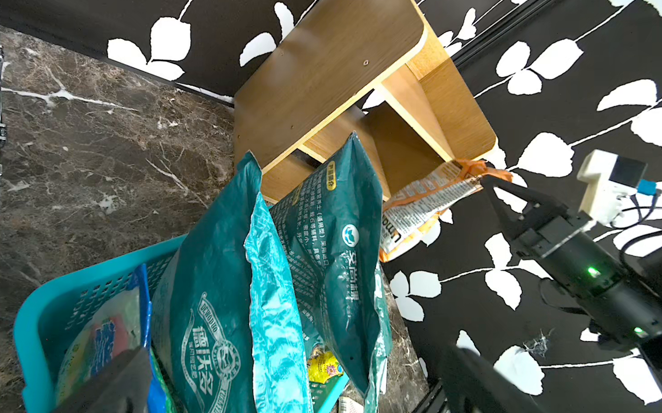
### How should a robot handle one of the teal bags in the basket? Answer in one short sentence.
Grip it gently by its top edge and lift it straight up so the packaging doesn't tear.

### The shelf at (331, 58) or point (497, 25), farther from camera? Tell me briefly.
Point (497, 25) is further.

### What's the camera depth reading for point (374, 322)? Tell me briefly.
Looks like 24.4 cm.

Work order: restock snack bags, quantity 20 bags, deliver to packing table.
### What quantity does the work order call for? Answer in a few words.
20 bags

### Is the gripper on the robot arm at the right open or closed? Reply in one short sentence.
It looks closed on the orange end of a package.

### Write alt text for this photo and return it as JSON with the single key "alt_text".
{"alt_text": "A robot arm holds a snack package by its orange end near a small wooden shelf unit, with a turquoise basket of teal bags in front and black leaf-patterned fabric around."}

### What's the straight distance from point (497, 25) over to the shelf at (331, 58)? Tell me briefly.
It comes to 60.0 cm.

